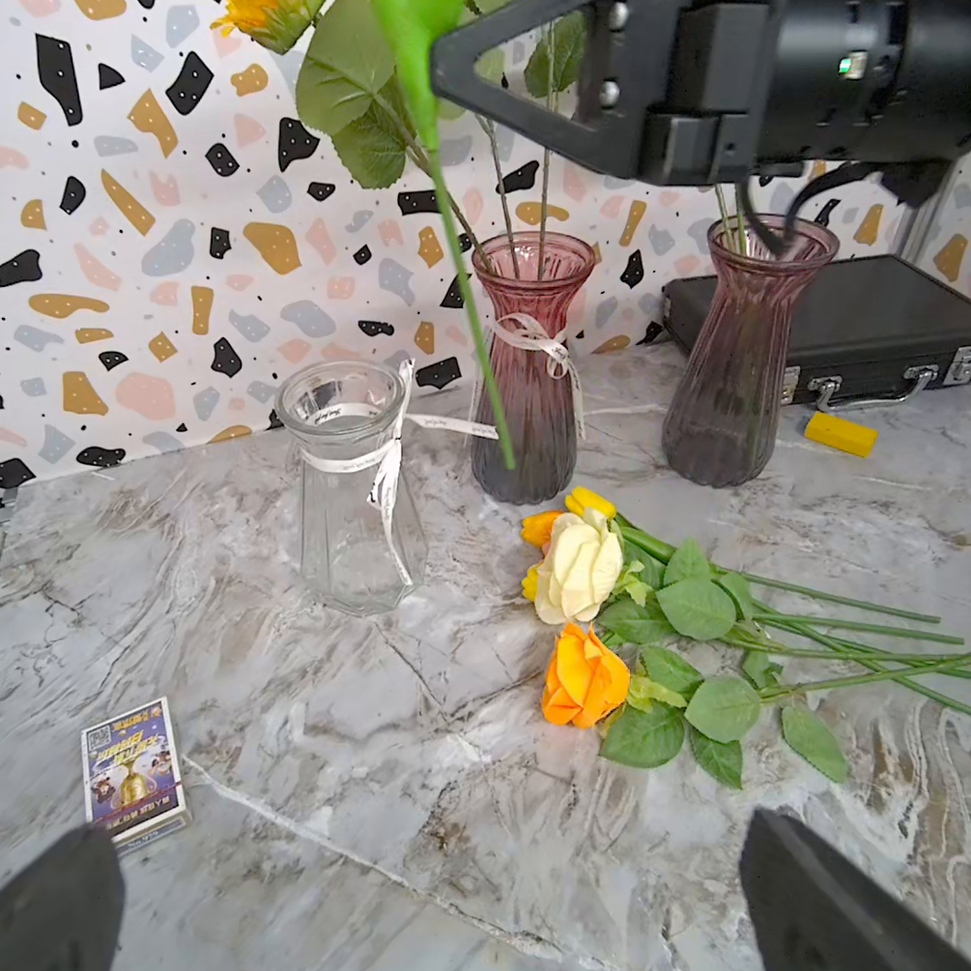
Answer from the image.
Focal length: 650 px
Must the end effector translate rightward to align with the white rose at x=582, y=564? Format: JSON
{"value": true}

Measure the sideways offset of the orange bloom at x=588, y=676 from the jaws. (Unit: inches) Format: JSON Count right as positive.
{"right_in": 4}

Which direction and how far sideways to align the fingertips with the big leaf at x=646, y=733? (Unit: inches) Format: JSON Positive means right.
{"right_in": 6}

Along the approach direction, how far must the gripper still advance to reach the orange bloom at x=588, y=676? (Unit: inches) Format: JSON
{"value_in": 11}

